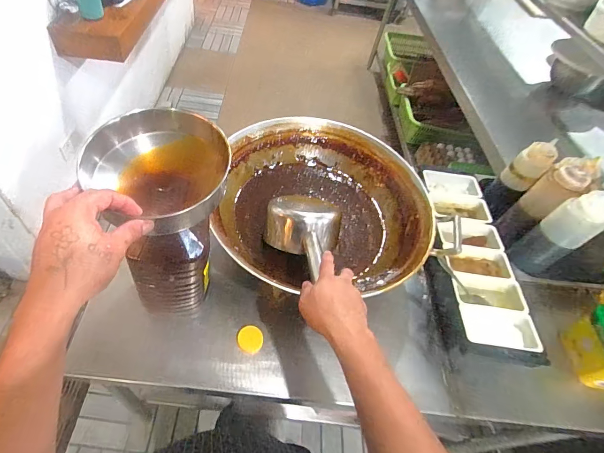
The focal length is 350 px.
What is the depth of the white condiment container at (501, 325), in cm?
69.8
